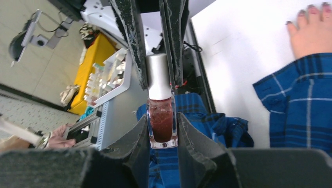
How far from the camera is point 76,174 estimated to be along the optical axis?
31mm

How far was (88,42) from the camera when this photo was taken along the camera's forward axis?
3010mm

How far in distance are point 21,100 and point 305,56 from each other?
9.031 ft

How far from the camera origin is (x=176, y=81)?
11.1 centimetres

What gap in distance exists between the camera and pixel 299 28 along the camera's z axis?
13.47 inches

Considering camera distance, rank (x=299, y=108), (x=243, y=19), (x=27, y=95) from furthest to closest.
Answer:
(x=27, y=95), (x=243, y=19), (x=299, y=108)

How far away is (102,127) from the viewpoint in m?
0.71

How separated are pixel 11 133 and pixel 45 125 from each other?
178.1cm

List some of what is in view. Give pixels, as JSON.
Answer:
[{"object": "nails", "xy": [311, 7]}]

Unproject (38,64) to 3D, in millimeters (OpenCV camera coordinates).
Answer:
(-1769, -423, 2315)

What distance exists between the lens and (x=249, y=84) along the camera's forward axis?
1.270 ft

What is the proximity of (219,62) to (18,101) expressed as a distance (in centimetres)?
256.3

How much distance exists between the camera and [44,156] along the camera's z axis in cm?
3.2

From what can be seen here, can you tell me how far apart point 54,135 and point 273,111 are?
904mm

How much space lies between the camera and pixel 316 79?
0.869ft

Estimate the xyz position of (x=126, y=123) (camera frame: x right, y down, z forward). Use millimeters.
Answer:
(-145, 104, 618)

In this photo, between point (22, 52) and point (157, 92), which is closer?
point (157, 92)

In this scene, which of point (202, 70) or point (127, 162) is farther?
point (202, 70)
